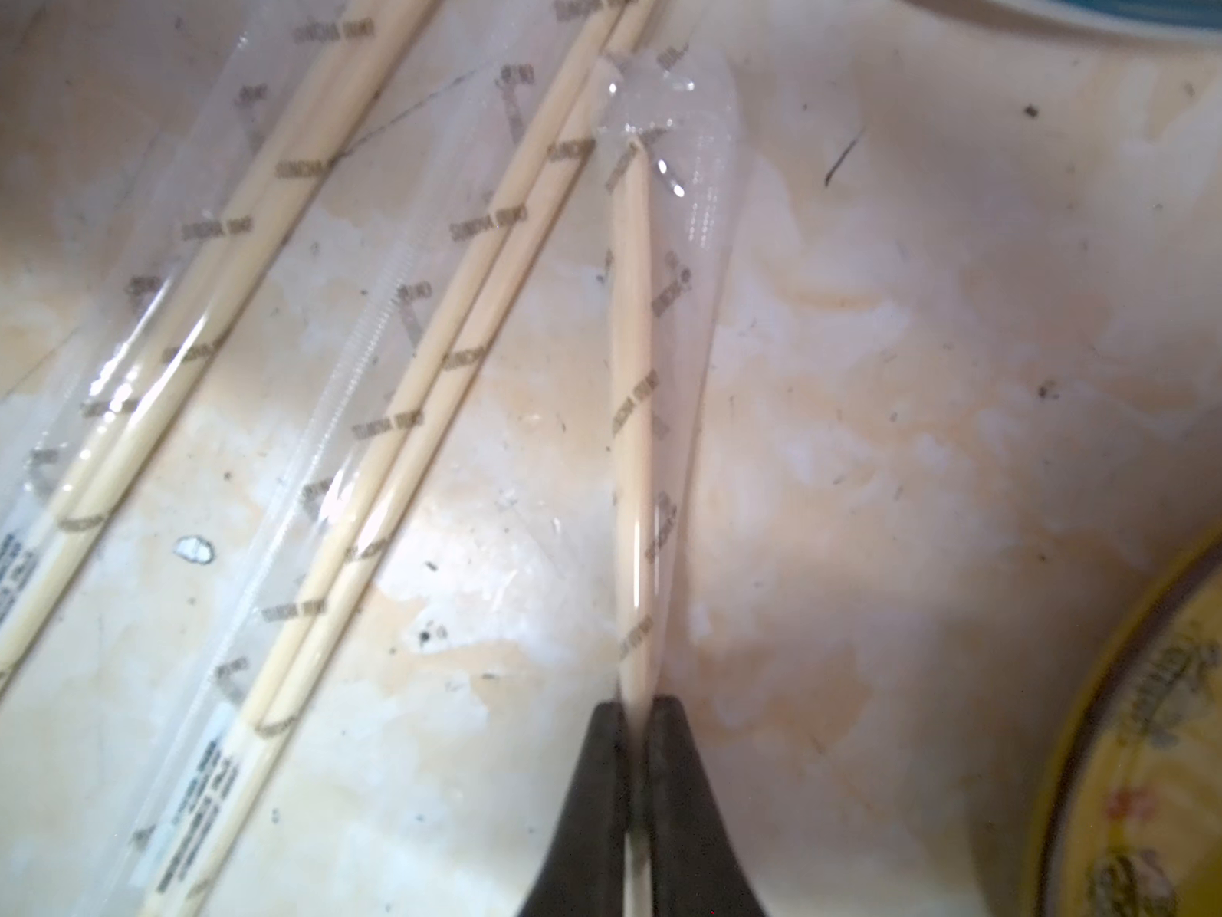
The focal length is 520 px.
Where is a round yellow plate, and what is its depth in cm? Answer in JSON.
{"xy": [1207, 777], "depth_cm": 9.3}
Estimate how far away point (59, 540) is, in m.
0.103
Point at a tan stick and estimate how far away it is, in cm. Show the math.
Location: (277, 186)
Endpoints: (142, 357), (192, 388)
Size in pixels = √((192 - 142)² + (388 - 357)²) = 59 px
Physical size ≈ 1.1 cm
Distance from the camera = focal length × physical size / size in pixels = 520 × 1.1 / 59 = 9.7 cm
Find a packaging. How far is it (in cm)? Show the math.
Location: (497, 183)
Endpoints: (306, 433), (417, 484)
Size in pixels = √((417 - 306)² + (484 - 433)²) = 122 px
Physical size ≈ 2.4 cm
Distance from the camera = focal length × physical size / size in pixels = 520 × 2.4 / 122 = 10.2 cm
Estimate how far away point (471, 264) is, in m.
0.096
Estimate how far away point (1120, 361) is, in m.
0.093
